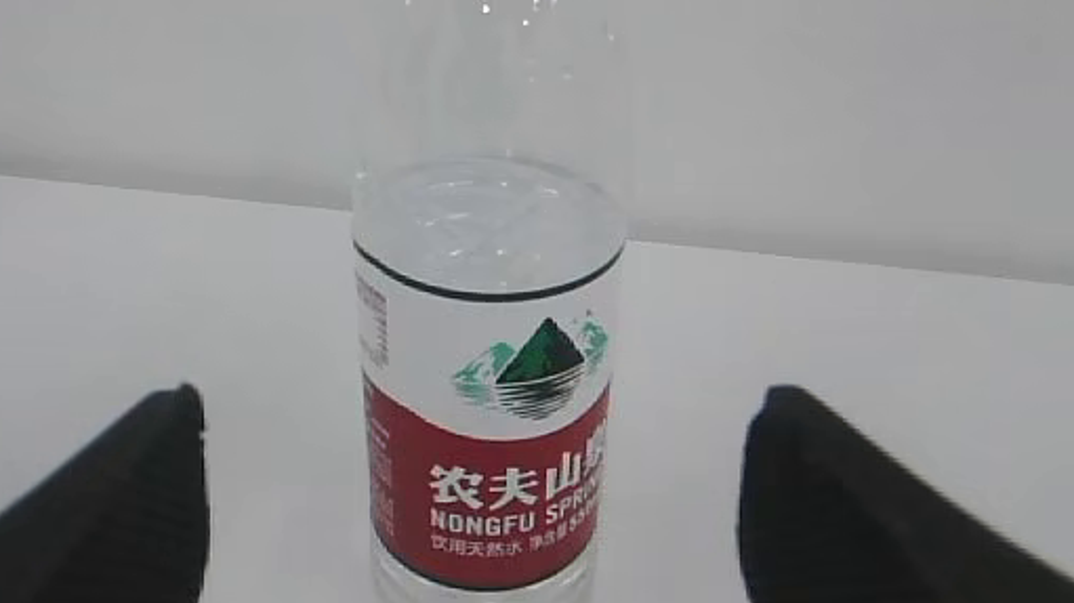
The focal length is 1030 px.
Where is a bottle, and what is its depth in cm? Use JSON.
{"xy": [488, 223], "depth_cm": 21.3}
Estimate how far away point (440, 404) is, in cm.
23.4
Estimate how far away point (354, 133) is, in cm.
50.7
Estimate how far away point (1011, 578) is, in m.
0.077
